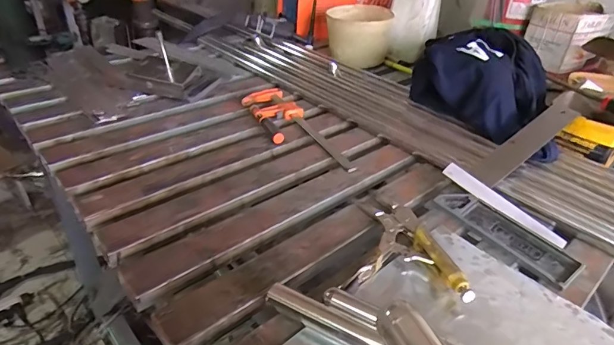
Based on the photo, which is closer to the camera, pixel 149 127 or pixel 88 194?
pixel 88 194

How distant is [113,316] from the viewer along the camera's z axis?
3.914 ft

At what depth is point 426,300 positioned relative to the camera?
43.3cm

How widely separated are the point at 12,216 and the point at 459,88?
186.1 centimetres

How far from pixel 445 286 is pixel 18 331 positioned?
4.596ft

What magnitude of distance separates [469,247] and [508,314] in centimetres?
9.7

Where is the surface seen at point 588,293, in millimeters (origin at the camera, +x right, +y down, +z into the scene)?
(316, 136, 461)

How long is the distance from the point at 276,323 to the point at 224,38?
86.9cm

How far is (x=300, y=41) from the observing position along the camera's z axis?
1065 mm

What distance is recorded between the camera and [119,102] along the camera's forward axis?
0.740 metres

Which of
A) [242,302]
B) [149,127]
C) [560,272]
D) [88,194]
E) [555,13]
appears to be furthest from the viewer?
[555,13]

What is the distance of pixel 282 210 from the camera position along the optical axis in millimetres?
539

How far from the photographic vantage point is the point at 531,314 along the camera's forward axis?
42.7 centimetres

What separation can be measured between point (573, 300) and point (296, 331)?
308 millimetres

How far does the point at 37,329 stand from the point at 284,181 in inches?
46.31

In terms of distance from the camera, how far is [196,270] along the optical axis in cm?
45.4

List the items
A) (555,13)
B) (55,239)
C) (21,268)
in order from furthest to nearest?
(55,239) → (21,268) → (555,13)

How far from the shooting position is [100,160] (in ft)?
1.982

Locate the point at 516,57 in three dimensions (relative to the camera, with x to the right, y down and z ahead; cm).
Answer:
(37.0, -20.2, 72.5)

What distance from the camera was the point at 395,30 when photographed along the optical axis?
1.029 m

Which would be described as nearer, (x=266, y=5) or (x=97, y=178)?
(x=97, y=178)

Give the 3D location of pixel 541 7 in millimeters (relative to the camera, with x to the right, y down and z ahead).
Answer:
(546, -384, 954)
